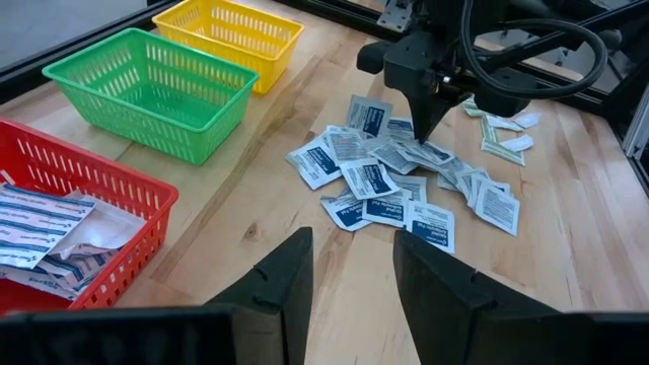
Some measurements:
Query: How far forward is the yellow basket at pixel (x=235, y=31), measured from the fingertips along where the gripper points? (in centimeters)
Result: 41.1 cm
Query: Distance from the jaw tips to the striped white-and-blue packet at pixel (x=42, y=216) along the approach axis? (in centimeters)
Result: 10.2 cm
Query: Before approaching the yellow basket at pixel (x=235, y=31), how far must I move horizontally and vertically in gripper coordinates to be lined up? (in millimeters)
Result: Left 141 mm, then up 102 mm
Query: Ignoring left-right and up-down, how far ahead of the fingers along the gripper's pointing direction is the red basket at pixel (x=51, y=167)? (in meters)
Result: 0.137 m
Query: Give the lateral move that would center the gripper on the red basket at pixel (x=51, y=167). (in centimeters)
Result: Left 21.8 cm
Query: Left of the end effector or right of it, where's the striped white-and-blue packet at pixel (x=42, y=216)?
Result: Left
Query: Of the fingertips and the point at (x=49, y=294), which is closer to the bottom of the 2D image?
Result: The point at (x=49, y=294)
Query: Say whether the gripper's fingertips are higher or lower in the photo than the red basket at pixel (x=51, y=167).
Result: Lower
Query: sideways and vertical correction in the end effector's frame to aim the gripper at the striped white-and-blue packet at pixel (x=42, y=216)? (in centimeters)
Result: Left 20.3 cm, then down 3.9 cm
